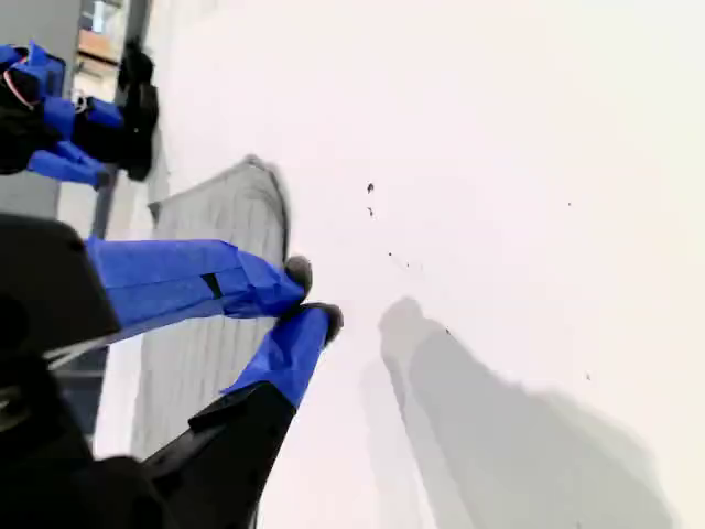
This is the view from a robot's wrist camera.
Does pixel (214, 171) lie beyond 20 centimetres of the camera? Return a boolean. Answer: True
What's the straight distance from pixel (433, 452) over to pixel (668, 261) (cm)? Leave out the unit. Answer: 7.3
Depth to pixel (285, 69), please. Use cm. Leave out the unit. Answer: 25.3
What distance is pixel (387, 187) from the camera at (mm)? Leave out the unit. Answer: 165
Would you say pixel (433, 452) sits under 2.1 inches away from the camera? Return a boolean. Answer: False
